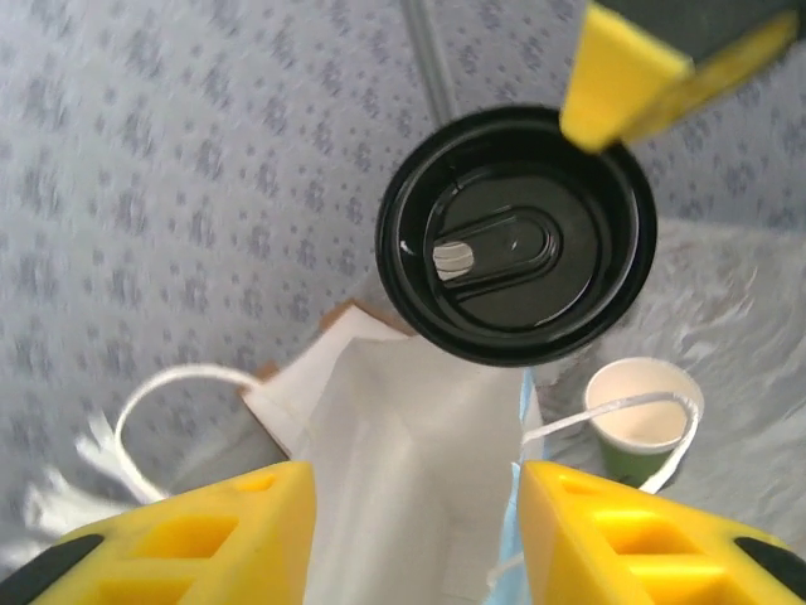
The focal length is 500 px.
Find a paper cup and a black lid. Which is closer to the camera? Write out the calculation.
Paper cup: at (639, 435), depth ≈ 39.8 cm
Black lid: at (552, 223), depth ≈ 17.2 cm
Comparison: 17.2 < 39.8
Closer to the camera: black lid
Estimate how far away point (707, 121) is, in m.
0.663
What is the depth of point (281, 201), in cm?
71.2
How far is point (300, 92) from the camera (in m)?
0.694
